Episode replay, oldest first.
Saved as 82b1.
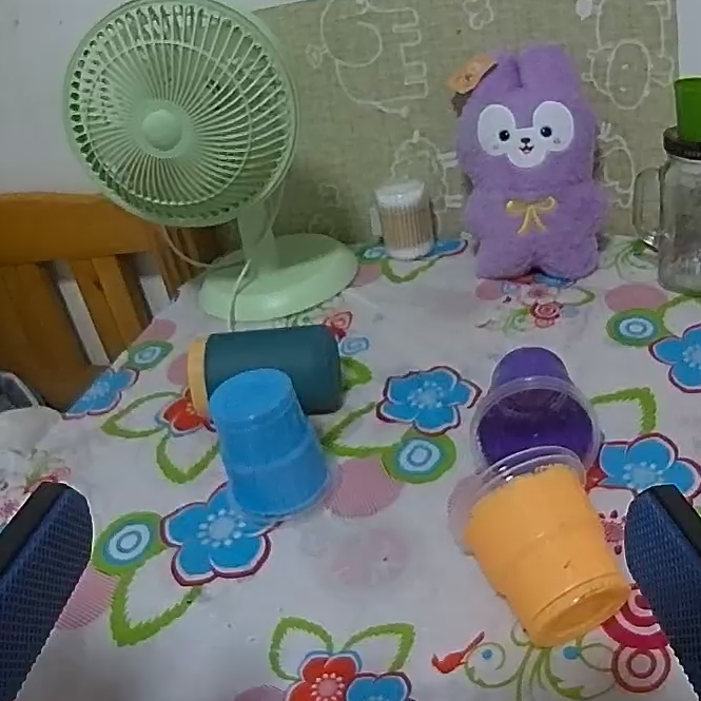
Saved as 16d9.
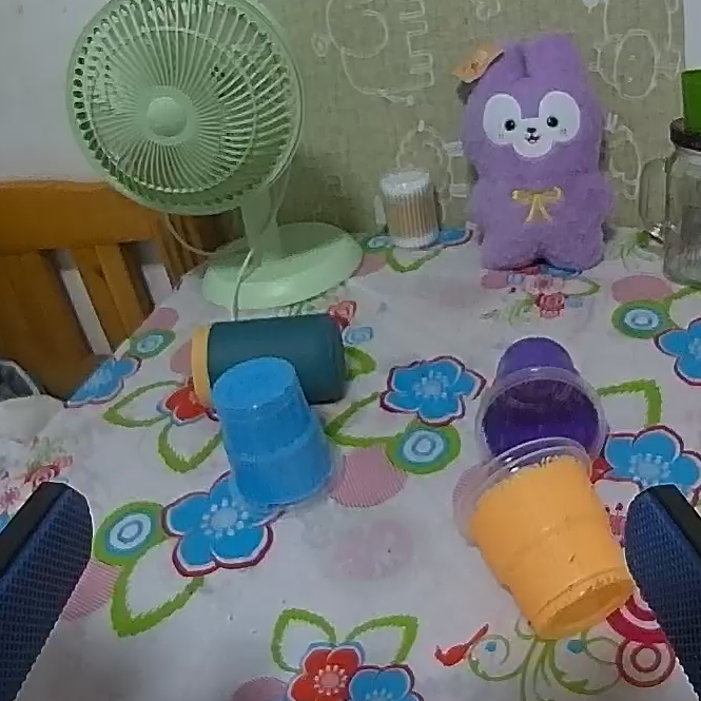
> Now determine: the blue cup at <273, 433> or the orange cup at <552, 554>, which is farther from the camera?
Checking the blue cup at <273, 433> against the orange cup at <552, 554>, the farther from the camera turns out to be the blue cup.
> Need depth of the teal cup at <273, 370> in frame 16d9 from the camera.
Looking through the camera, the teal cup at <273, 370> in frame 16d9 is about 39.4 cm away.
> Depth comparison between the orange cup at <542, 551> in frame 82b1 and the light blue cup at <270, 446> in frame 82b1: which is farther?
In terms of distance to the camera, between the orange cup at <542, 551> in frame 82b1 and the light blue cup at <270, 446> in frame 82b1 the larger belongs to the light blue cup.
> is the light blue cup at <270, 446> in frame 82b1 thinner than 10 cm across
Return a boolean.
true
